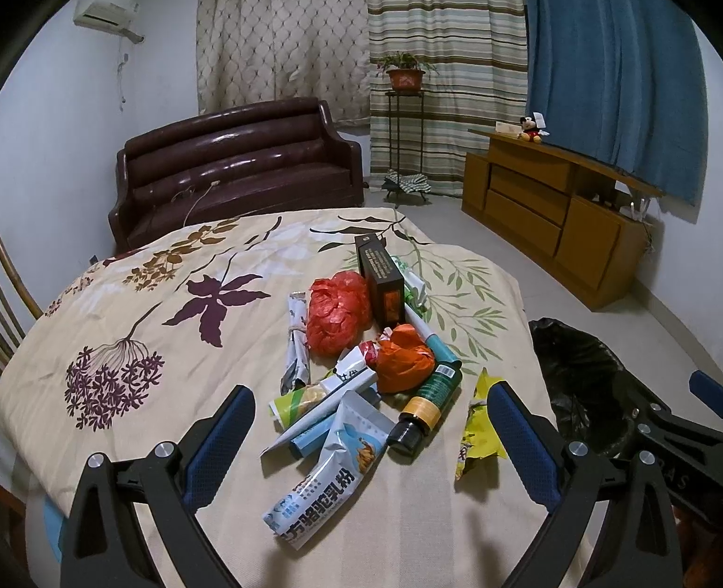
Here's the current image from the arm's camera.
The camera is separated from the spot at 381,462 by 15.3 centimetres.
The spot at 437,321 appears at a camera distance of 25.4 centimetres.
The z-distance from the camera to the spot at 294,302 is 26.8 centimetres.
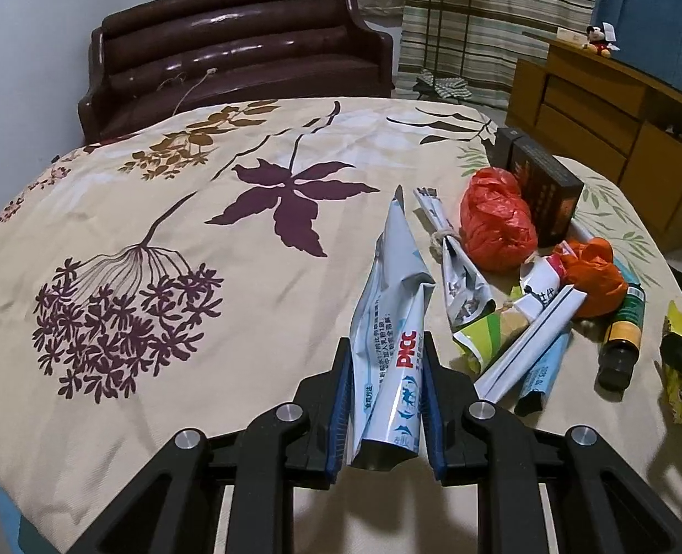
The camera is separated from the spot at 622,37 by 103.5 centimetres.
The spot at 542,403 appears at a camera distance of 11.8 centimetres.
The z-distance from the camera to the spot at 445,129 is 37.1 centimetres.
